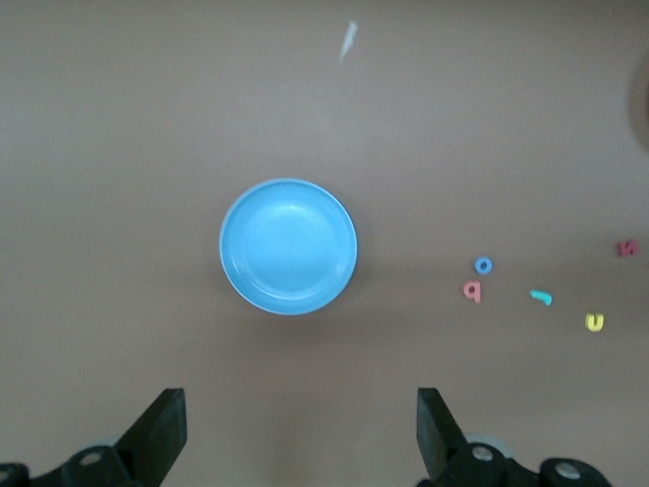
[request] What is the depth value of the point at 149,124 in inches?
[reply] 22
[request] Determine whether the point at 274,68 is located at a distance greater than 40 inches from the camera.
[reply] no
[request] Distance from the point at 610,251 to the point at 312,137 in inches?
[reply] 19
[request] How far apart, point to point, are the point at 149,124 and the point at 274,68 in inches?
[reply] 8
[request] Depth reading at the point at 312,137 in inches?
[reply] 22
